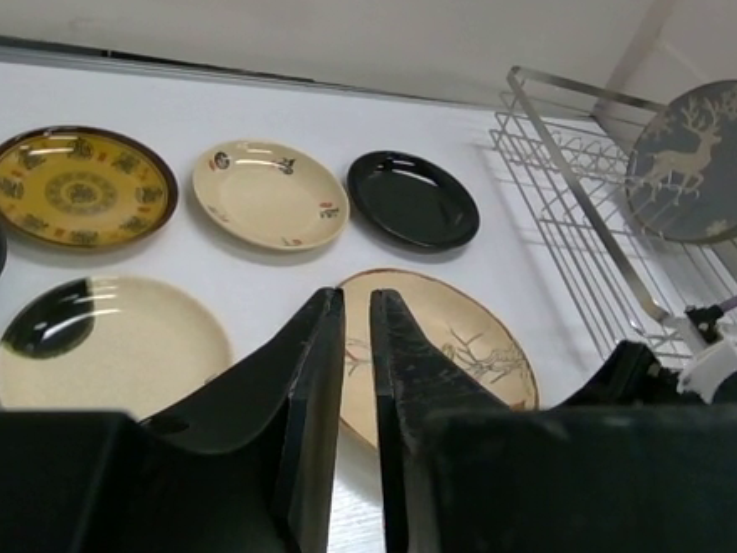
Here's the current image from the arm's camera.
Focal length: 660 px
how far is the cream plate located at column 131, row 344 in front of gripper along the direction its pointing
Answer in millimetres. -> 145mm ahead.
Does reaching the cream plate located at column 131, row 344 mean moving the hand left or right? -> Left, that's it.
